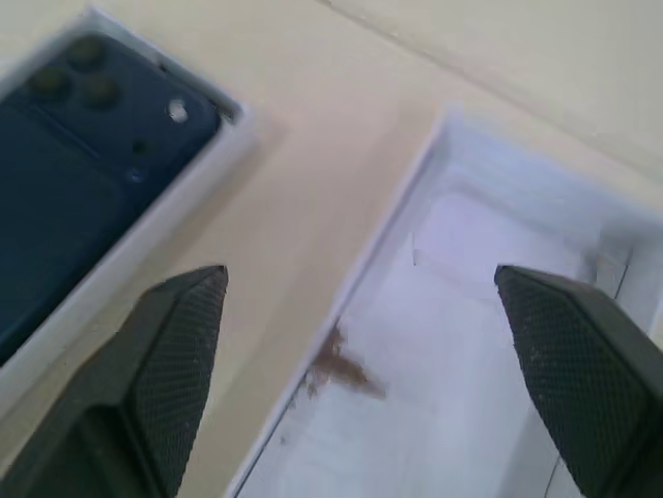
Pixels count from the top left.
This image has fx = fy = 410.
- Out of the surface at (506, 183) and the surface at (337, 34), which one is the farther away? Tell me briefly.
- The surface at (337, 34) is farther.
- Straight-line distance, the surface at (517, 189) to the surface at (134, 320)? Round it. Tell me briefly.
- About 7 inches apart.
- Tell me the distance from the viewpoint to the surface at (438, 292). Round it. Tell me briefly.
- The surface at (438, 292) sits about 7 inches away.
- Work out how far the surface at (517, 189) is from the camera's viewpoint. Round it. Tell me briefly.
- Around 7 inches.
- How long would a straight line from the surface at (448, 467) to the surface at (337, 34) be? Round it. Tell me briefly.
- I get 8 inches.
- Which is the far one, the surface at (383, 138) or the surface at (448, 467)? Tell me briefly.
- The surface at (383, 138), it's more distant.
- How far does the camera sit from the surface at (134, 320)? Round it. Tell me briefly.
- Depth: 3 inches.
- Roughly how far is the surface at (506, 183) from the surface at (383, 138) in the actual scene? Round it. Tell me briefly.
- Roughly 2 inches.
